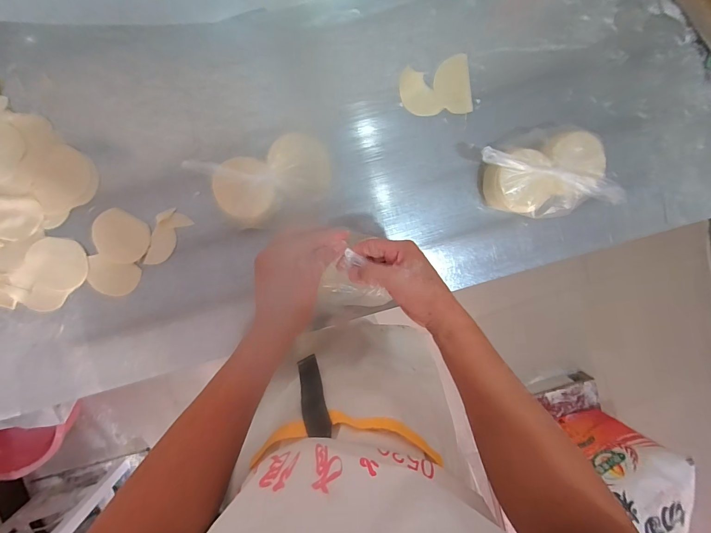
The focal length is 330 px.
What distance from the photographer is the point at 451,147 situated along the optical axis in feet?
1.790

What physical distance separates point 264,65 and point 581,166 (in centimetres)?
49.9

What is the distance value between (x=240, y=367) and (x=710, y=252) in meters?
2.143

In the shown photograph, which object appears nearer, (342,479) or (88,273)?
(342,479)

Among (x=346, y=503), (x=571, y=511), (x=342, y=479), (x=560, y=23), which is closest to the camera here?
(x=346, y=503)

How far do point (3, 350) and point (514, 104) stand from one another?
0.912 meters

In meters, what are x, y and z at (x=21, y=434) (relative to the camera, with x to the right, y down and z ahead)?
(-1.222, 0.614, 1.225)

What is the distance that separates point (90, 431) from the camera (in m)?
1.440

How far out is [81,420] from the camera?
141.0cm

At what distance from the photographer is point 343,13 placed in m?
0.508

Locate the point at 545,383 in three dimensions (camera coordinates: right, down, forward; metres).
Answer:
(0.928, 0.572, 1.631)

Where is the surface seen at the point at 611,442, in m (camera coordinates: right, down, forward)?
(1.008, 0.691, 1.317)

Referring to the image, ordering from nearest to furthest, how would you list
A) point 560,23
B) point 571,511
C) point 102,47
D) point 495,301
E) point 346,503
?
point 346,503 < point 571,511 < point 102,47 < point 560,23 < point 495,301

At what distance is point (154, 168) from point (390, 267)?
39.3 cm

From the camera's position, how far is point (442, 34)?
0.517 metres

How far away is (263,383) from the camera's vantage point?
362 millimetres

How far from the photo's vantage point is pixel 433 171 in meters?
0.549

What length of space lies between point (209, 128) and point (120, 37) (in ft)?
0.528

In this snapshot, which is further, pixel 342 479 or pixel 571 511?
pixel 571 511

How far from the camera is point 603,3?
0.526m

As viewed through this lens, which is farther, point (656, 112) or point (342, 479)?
point (656, 112)

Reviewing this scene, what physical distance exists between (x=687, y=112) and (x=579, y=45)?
0.745 ft

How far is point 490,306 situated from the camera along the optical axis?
1671 millimetres
